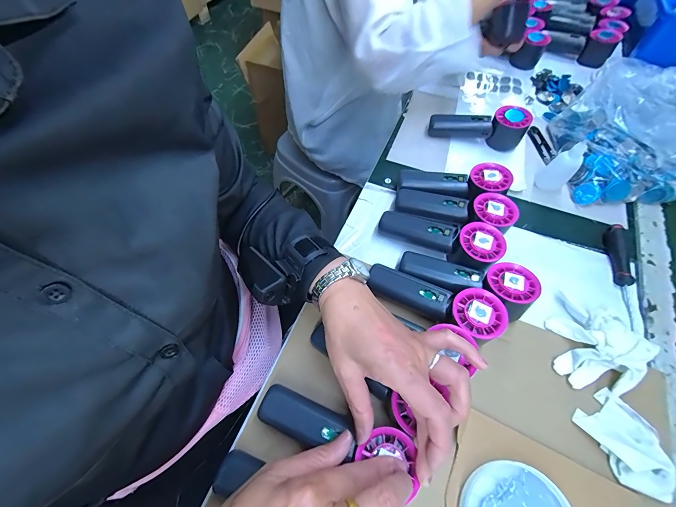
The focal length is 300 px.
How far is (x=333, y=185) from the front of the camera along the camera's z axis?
0.909 m

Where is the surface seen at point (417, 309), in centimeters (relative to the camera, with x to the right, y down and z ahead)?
(9.5, 6.7, 36.0)

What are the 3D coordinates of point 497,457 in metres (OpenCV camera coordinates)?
(0.160, 0.204, 0.301)

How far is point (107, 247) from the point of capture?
0.519 ft

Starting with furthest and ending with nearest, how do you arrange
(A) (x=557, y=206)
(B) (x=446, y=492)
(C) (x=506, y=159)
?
(C) (x=506, y=159) → (A) (x=557, y=206) → (B) (x=446, y=492)

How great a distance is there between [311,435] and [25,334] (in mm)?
230

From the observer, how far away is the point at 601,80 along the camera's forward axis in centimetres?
51.1

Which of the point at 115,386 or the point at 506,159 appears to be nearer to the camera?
the point at 115,386

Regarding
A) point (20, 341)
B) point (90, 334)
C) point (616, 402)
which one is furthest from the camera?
point (616, 402)

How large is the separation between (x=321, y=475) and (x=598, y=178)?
54.7 cm

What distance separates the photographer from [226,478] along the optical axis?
10.58 inches

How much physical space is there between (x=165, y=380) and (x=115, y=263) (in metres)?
0.089

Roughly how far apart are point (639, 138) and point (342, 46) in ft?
1.657

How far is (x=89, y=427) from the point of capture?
0.159 m

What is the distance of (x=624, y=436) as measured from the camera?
30.3 cm

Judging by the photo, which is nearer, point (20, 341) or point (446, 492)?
point (20, 341)

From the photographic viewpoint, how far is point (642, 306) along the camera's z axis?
393 millimetres

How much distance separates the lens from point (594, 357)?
33.6cm

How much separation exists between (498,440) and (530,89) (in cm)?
66.2

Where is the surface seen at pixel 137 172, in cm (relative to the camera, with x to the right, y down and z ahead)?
(-11.5, -4.6, 17.2)

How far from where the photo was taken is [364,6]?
0.439 m

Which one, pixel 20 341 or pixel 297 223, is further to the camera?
pixel 297 223
